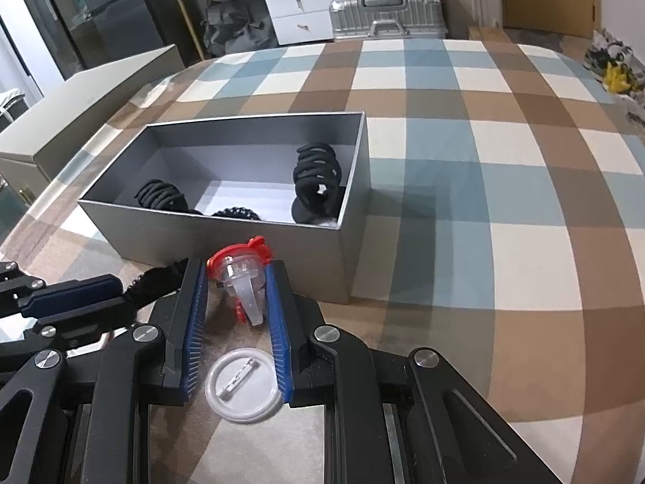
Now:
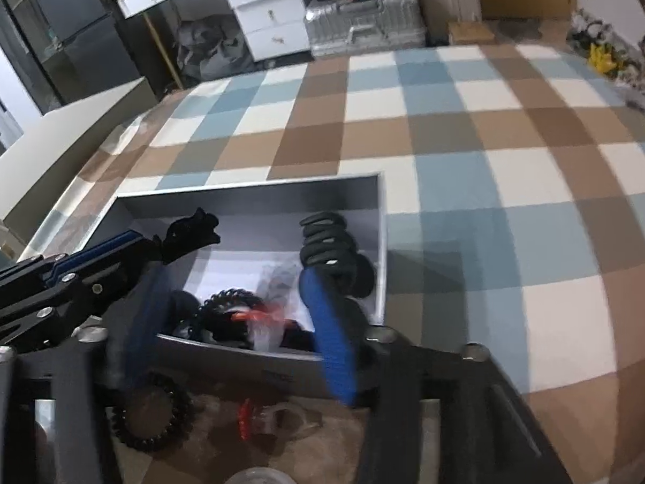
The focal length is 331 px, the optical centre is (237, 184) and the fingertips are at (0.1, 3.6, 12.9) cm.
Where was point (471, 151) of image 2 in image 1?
[458, 119]
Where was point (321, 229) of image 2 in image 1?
[313, 153]
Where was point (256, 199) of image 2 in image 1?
[265, 131]
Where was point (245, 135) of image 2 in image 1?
[264, 95]
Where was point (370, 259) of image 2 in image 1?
[347, 174]
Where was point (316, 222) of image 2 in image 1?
[310, 149]
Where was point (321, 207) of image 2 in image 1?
[316, 139]
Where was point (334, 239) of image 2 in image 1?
[323, 161]
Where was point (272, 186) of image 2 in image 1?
[277, 118]
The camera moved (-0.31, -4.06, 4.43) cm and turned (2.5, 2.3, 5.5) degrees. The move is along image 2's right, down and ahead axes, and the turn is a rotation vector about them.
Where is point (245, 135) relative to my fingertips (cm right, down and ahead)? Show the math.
In image 1: (264, 95)
Lens distortion: too large to triangulate
Estimated depth: about 36.5 cm
Right of the camera = (x - centre x) * depth / focal length = (245 - 237) * 36.5 / 331 = 0.9 cm
Down from the camera = (y - centre y) * depth / focal length = (135 - 184) * 36.5 / 331 = -5.4 cm
From the fingertips = (right, down, depth) - fingertips = (0.9, -5.4, 36.5) - (0.1, 3.6, 12.9) = (0.8, -9.0, 23.6) cm
Between the fingers? no
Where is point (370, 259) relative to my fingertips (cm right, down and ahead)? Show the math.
In image 1: (347, 174)
Lens distortion: too large to triangulate
Estimated depth: about 17.5 cm
Right of the camera: about 7.6 cm
Down from the camera: about 4.3 cm
From the fingertips = (right, down, depth) - fingertips = (7.6, 4.3, 17.5) - (0.1, 3.6, 12.9) = (7.5, 0.7, 4.6) cm
Between the fingers? no
